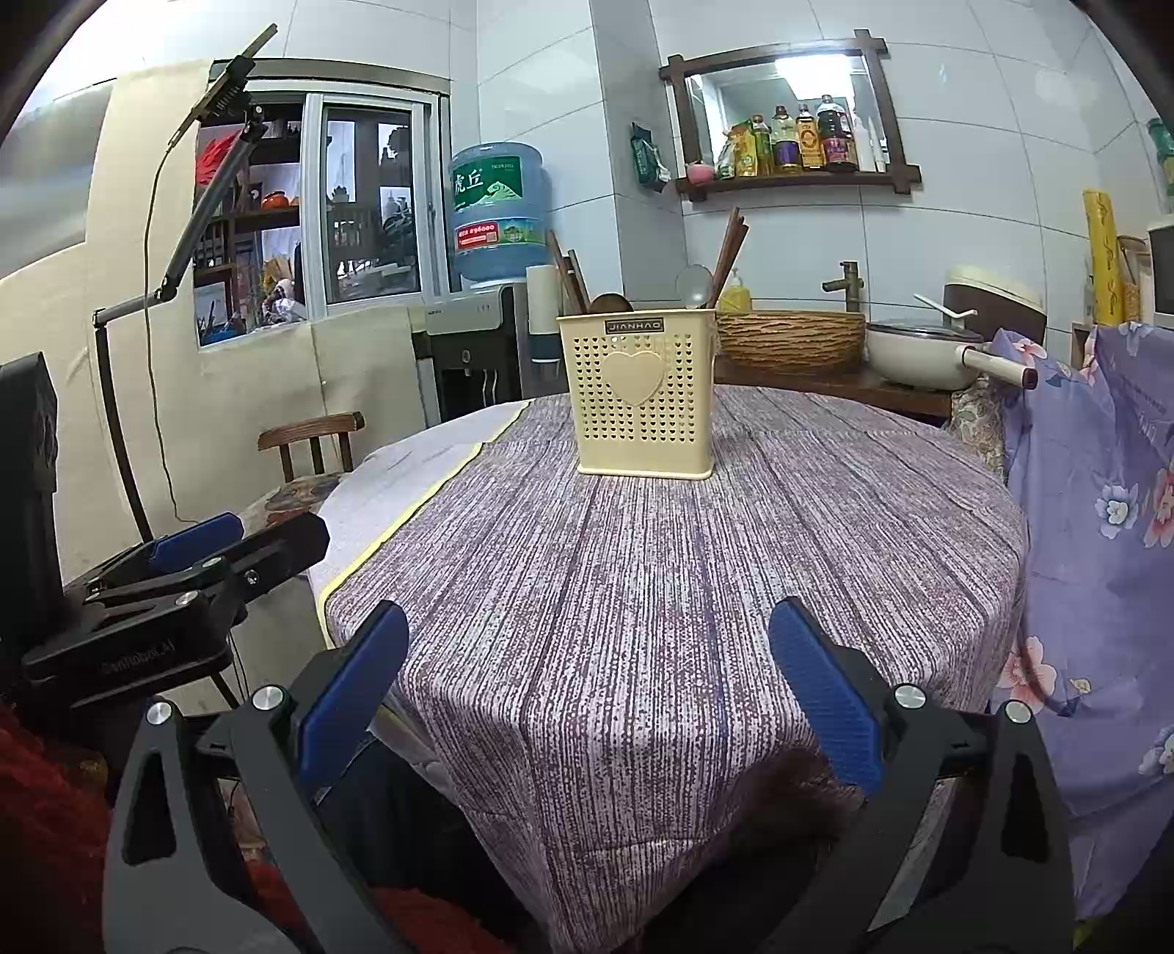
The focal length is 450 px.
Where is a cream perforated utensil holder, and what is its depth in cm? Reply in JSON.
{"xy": [637, 369], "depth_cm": 39.2}
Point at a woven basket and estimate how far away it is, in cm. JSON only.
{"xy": [792, 343], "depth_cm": 87.1}
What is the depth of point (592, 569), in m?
0.285
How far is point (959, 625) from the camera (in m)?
0.176
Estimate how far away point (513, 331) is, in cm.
103.1
